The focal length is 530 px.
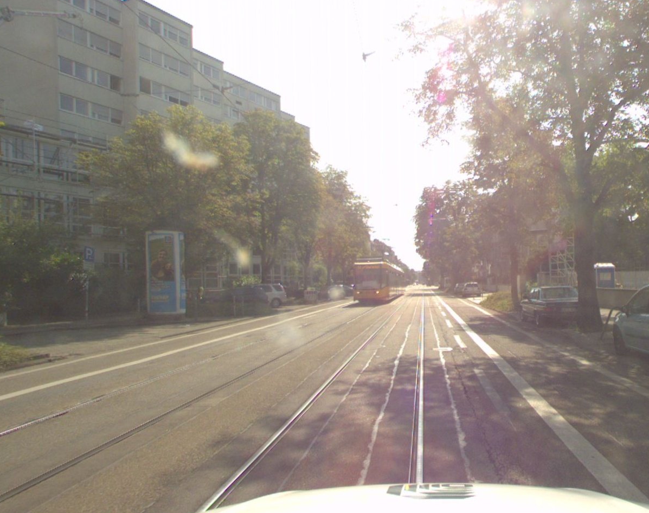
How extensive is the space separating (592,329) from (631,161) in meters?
4.78

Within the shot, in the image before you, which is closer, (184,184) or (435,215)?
(184,184)

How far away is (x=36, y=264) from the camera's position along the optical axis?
21138 mm

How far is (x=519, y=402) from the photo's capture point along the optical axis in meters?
6.14

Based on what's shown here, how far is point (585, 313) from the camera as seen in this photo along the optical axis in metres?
13.8

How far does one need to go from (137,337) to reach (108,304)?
12249 millimetres

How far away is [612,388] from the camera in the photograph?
6.86m

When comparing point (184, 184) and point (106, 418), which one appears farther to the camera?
point (184, 184)

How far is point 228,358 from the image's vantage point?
11.3 meters

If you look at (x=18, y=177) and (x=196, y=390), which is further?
(x=18, y=177)

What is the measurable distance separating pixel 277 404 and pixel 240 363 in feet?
12.9

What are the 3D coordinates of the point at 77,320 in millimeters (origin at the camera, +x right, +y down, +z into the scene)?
(-10431, 2839, 25360)

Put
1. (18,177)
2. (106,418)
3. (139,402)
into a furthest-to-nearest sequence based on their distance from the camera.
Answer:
1. (18,177)
2. (139,402)
3. (106,418)

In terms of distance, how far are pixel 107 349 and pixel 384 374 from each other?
907 cm

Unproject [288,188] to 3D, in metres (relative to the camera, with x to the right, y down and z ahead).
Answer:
(-2.01, -4.38, 36.46)

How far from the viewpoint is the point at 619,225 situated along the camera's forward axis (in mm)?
44619

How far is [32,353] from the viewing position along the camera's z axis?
13.1 metres

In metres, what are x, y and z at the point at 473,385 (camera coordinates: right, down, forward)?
(2.19, 1.85, 7.28)

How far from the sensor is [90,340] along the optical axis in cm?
1675

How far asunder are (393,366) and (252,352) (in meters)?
4.07

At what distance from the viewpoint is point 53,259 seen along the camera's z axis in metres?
25.4

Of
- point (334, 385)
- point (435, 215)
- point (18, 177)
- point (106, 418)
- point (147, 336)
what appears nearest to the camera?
point (106, 418)

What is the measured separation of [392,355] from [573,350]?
4.23 metres
